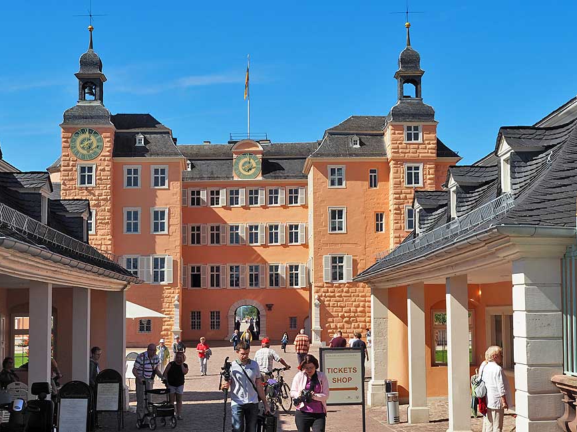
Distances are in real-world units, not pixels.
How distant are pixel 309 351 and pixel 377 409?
933 inches

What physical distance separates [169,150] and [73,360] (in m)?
33.9

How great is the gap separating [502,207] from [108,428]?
371 inches

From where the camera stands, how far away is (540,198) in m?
9.89

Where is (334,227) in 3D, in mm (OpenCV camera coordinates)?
(2497, 633, 47918)

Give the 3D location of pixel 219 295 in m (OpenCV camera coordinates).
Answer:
(-4.07, 4.68, 51.88)

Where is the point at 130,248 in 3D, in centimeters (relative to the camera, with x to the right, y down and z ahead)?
(-864, 180, 4820)

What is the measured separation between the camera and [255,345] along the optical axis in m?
47.0

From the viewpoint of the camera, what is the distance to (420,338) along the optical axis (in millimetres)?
16214

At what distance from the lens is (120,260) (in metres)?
48.0

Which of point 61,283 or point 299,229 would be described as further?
point 299,229

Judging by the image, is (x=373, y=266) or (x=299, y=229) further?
(x=299, y=229)

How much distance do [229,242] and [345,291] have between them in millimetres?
8507

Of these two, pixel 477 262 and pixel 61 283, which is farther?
pixel 61 283

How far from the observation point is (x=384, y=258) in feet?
67.5

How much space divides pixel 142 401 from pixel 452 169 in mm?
7546

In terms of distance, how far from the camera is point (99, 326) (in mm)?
20789

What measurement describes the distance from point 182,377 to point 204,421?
104 centimetres

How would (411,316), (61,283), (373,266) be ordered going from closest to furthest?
(61,283) → (411,316) → (373,266)

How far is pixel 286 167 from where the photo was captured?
174 feet

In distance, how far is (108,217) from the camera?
47.6 meters

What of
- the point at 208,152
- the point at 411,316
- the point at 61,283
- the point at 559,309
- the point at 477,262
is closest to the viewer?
the point at 559,309

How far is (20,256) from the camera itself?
10.2 meters
